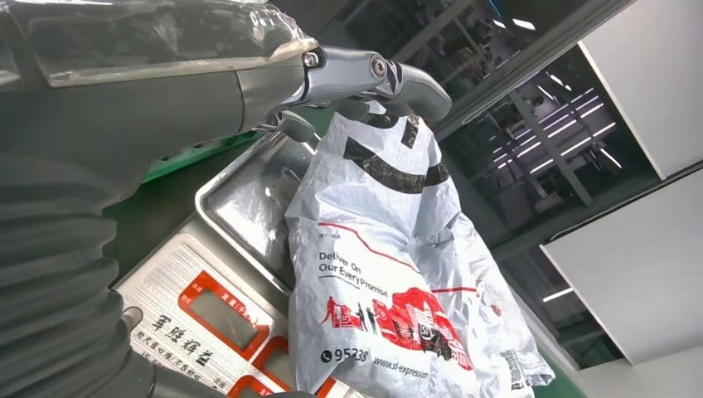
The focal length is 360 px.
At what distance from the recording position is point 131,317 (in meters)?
0.23
